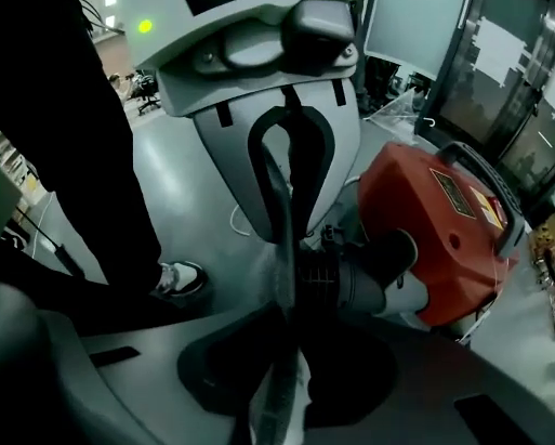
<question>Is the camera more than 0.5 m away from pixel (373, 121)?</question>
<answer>Yep.</answer>
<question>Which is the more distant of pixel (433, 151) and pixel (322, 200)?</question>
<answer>Pixel (433, 151).</answer>
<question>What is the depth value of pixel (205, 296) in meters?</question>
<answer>0.487 m.</answer>
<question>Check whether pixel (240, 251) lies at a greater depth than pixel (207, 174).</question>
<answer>Nope.</answer>
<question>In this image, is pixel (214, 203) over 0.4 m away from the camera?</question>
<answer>Yep.</answer>
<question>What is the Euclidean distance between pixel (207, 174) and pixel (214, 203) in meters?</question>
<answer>0.208 m.</answer>
